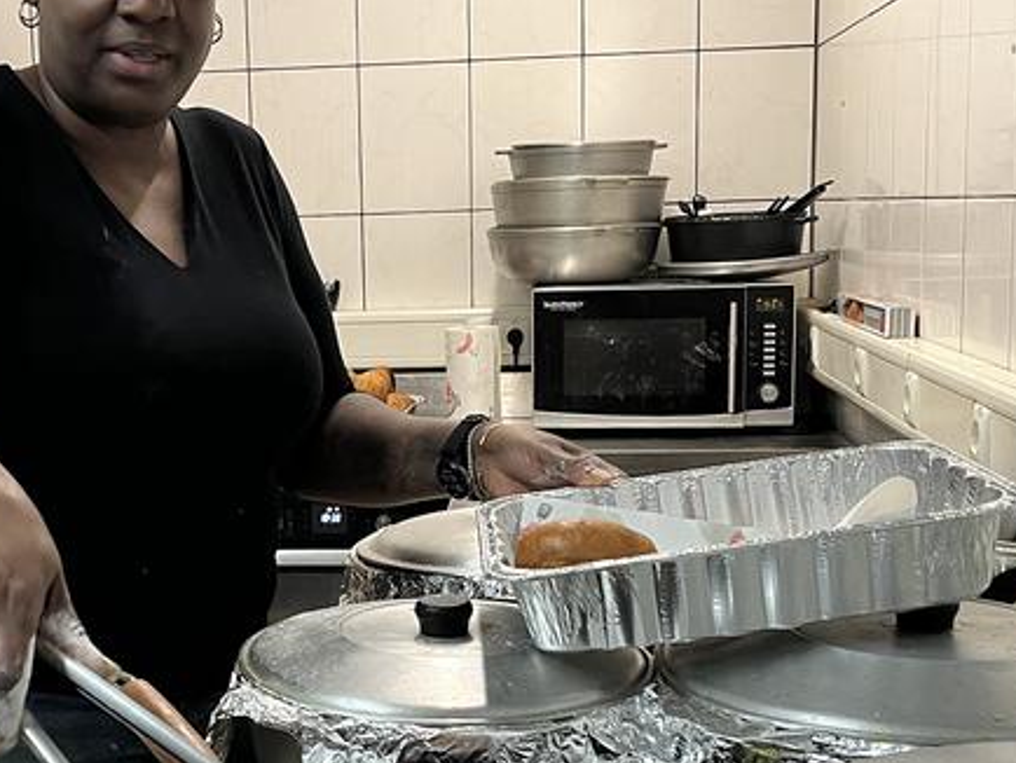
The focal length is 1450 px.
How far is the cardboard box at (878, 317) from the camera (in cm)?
225.8
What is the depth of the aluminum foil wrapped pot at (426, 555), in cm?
151.0
